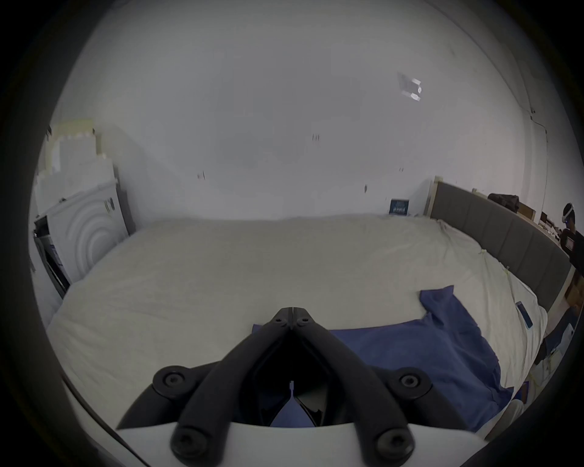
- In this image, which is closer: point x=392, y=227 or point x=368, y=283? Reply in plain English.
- Of point x=392, y=227 and point x=368, y=283, the one in front from the camera's view is point x=368, y=283.
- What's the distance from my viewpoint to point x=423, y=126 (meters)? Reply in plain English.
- From the lens, point x=423, y=126 is about 0.818 metres away.
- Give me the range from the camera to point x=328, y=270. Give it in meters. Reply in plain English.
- Point x=328, y=270 appears at a camera distance of 0.533 metres.
